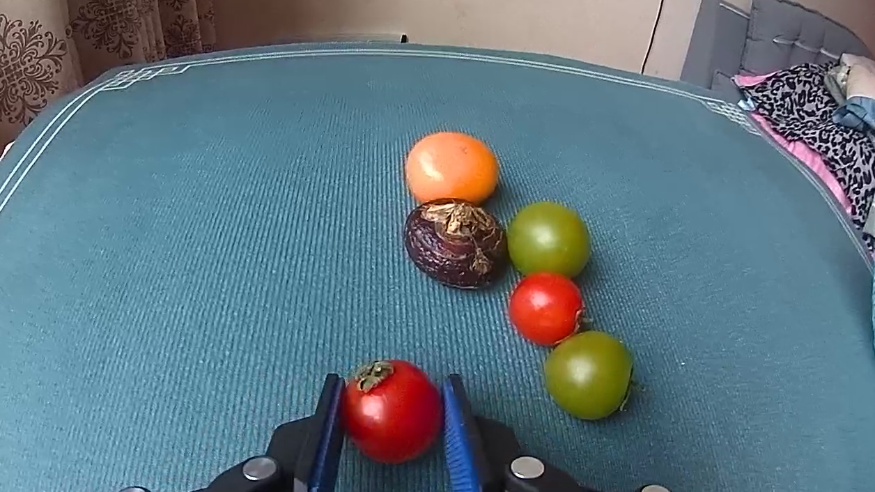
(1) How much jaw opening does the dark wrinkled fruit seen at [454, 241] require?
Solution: roughly 4.3 cm
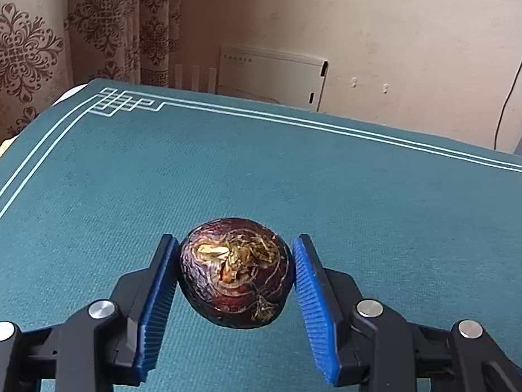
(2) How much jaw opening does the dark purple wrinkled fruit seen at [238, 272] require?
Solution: roughly 3.7 cm
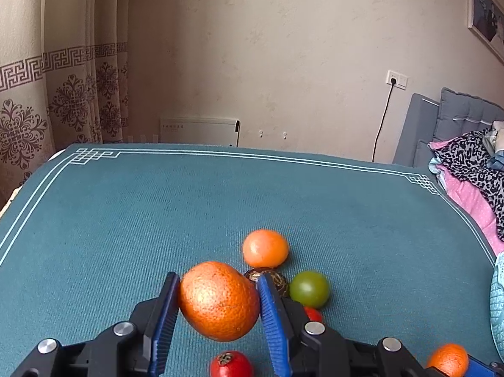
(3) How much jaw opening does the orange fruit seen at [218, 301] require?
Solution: roughly 3.7 cm
